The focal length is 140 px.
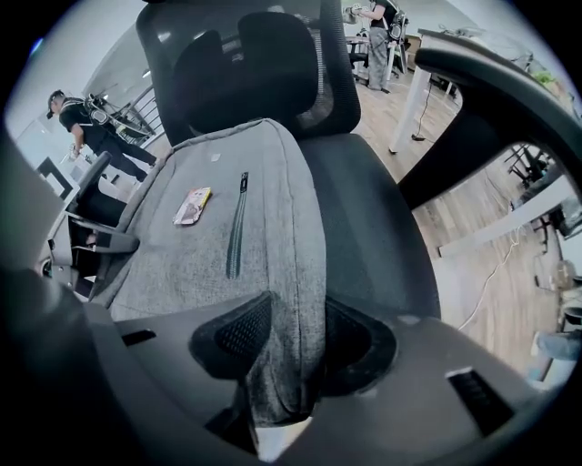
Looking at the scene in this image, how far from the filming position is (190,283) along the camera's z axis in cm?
13.0

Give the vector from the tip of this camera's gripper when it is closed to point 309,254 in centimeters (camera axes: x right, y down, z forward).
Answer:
(2.2, -3.2, 1.2)

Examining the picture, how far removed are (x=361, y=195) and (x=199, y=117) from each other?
1.240 ft

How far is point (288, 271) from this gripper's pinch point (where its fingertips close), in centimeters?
1.9

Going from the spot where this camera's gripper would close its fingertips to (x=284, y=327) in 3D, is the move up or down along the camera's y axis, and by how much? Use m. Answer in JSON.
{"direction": "down", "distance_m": 0.028}

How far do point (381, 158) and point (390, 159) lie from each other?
0.069 meters

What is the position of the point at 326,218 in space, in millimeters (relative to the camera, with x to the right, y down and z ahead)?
(42, -14, 173)

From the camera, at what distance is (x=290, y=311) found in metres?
0.103

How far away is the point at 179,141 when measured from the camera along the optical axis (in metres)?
0.257

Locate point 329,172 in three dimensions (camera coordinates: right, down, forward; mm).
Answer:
(60, -94, 211)

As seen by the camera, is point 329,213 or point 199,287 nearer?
point 199,287

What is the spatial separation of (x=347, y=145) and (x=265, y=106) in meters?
0.190

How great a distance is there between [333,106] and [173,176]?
35.4cm

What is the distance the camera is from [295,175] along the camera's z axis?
146 mm

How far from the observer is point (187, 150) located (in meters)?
0.239

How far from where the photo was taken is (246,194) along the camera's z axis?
15.8 centimetres

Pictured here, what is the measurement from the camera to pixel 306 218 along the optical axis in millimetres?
128

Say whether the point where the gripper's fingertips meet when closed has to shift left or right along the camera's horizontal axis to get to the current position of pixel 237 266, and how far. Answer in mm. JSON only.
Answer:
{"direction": "left", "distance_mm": 49}

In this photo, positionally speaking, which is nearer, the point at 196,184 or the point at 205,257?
the point at 205,257

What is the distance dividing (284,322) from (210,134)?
1.244ft

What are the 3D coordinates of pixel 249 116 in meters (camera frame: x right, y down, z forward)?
(-0.093, -0.245, 0.240)

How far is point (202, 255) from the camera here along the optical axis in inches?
5.45

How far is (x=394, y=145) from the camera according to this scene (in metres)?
0.719

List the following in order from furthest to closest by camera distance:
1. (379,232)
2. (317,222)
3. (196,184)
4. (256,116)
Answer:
(256,116), (196,184), (379,232), (317,222)

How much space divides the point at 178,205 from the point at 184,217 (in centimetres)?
3.3

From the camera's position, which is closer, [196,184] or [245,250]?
[245,250]

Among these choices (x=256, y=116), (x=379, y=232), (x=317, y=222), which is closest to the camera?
(x=317, y=222)
